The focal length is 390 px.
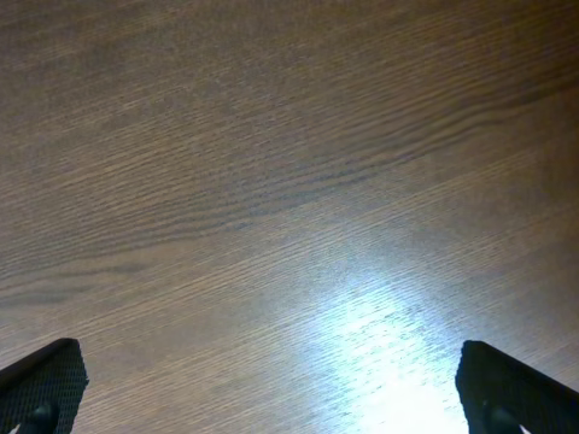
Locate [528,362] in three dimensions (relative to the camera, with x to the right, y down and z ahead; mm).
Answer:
(190, 116, 321)

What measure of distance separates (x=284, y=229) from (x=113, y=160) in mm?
115

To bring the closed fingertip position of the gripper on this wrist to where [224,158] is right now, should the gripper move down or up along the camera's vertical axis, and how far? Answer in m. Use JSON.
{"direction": "up", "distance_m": 0.071}

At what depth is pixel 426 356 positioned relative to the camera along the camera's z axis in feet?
0.98

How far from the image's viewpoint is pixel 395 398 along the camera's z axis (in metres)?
0.30

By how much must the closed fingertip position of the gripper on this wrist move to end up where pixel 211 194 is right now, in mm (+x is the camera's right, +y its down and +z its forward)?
(-44, -49, 152)

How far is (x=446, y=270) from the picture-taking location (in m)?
0.29

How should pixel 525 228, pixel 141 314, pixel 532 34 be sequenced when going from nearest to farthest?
pixel 141 314, pixel 532 34, pixel 525 228

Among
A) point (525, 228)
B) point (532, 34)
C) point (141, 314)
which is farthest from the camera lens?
point (525, 228)

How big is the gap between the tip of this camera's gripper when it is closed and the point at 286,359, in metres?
0.19

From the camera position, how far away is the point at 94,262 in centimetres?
23.9

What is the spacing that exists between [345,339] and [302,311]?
0.131 feet

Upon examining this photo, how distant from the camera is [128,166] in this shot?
234mm

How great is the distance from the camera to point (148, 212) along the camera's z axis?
241 millimetres

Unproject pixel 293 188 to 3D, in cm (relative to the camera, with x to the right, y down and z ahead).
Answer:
(0.2, -1.9, 25.7)

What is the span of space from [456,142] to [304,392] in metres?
0.21

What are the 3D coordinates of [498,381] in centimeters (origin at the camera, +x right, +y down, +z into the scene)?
(4.2, 3.3, 8.1)

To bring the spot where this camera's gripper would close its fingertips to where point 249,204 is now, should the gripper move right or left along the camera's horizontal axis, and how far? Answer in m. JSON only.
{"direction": "left", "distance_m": 0.021}

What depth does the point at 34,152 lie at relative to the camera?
221mm

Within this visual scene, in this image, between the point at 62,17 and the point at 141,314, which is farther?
the point at 141,314

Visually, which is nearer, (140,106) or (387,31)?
(140,106)

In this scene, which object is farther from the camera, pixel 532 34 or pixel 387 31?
pixel 532 34

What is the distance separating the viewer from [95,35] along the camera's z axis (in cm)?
21.8

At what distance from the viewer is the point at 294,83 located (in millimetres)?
246

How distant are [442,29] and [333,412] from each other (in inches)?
10.98

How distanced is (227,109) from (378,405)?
9.52 inches

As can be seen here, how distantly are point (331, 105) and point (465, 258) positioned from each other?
14.9 centimetres
